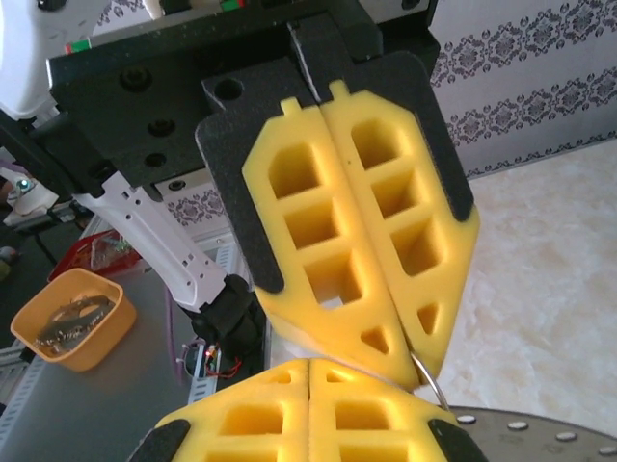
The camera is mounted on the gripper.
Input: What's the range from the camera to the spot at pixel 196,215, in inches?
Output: Maybe 32.6 inches.
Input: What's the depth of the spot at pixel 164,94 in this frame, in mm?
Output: 87 millimetres, roughly.
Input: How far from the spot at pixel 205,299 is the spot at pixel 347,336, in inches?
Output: About 17.2 inches, straight-line.
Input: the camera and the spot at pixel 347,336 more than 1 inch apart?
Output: yep
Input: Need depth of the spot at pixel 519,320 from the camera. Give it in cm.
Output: Around 49.2 centimetres.
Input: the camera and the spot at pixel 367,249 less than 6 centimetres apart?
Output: nope
